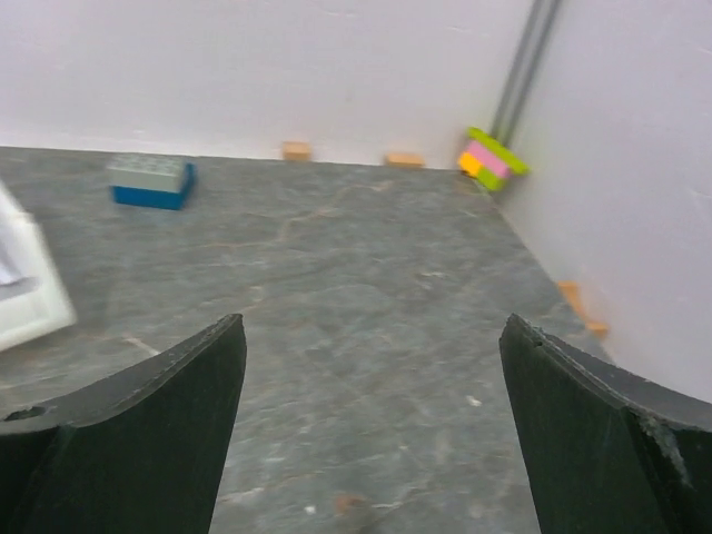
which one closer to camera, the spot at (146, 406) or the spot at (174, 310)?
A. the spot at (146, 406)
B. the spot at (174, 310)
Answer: A. the spot at (146, 406)
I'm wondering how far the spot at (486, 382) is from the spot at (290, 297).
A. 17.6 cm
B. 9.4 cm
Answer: A. 17.6 cm
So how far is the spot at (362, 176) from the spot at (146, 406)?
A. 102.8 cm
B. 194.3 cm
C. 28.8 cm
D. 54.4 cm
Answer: D. 54.4 cm
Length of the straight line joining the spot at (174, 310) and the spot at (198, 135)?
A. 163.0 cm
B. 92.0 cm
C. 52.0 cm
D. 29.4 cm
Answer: D. 29.4 cm
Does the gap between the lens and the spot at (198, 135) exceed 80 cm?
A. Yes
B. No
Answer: B. No
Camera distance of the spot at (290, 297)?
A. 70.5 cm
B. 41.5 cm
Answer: B. 41.5 cm
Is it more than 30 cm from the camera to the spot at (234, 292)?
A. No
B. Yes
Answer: B. Yes
